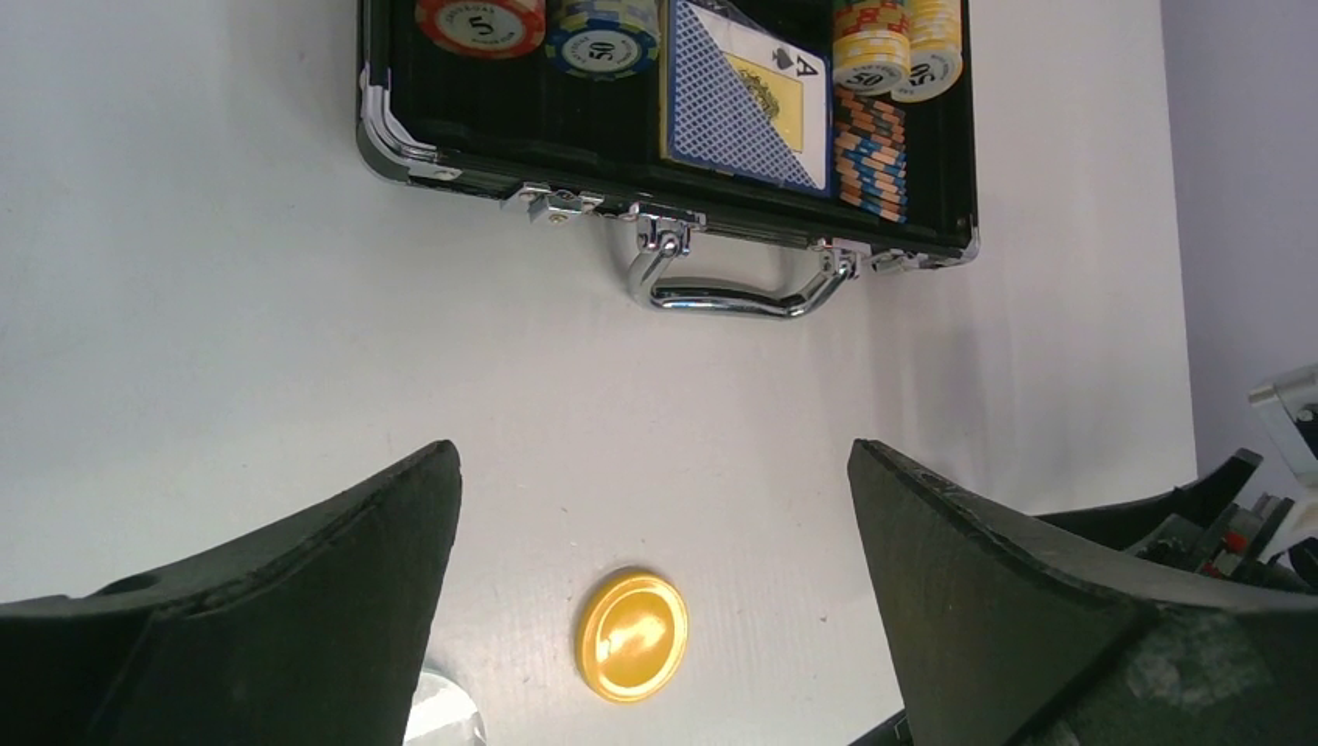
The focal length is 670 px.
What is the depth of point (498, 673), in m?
0.236
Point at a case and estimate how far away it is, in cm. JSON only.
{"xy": [574, 156], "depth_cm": 21.1}
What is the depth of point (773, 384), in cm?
31.6
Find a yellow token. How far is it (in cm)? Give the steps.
Location: (633, 620)
Endpoints: (632, 572), (632, 701)
Size in the image = 701 − 572 = 129 px
Physical size ≈ 5.0 cm
Depth = focal length × physical size ÷ size in the image = 670 × 5.0 ÷ 129 = 26.0 cm
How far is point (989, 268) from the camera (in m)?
0.427
